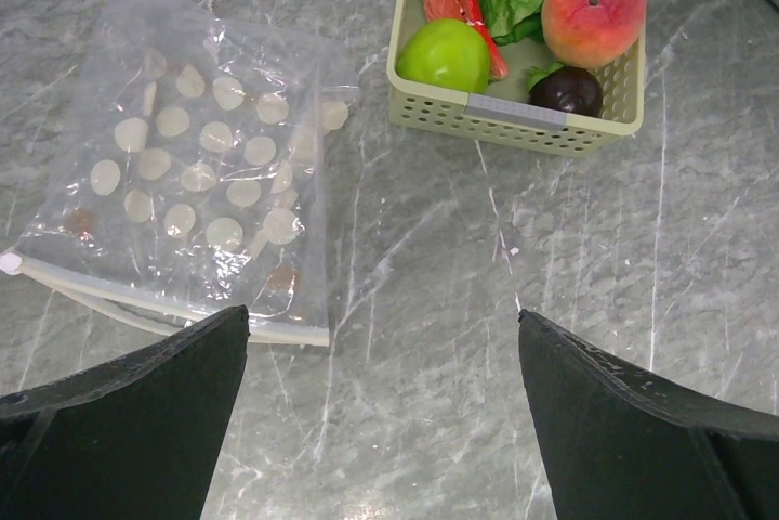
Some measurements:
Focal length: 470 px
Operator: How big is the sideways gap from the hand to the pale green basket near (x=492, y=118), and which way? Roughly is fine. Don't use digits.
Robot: right: eight centimetres
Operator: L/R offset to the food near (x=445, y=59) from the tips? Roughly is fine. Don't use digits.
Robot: right: four centimetres
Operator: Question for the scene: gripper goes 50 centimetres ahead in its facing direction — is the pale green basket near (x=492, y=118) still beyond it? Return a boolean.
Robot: false
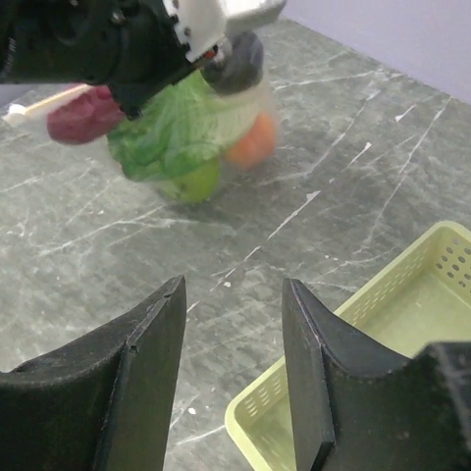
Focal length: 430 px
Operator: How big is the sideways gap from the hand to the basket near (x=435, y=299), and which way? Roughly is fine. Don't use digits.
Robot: right: twenty-one centimetres
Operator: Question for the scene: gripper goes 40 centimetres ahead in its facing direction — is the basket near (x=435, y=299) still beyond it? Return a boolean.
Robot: false
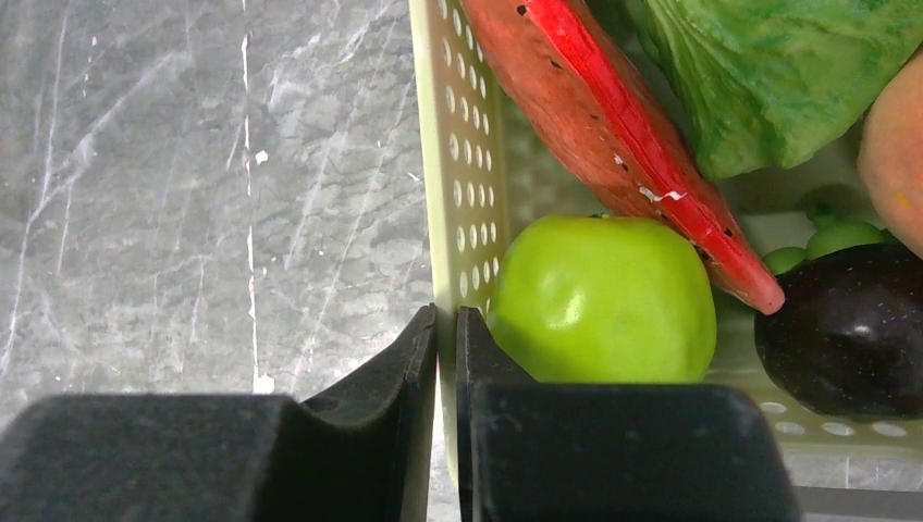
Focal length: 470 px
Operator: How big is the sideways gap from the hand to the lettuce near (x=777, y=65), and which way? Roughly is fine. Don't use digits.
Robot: right: nine centimetres
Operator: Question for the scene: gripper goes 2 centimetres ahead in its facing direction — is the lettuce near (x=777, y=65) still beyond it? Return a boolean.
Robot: true
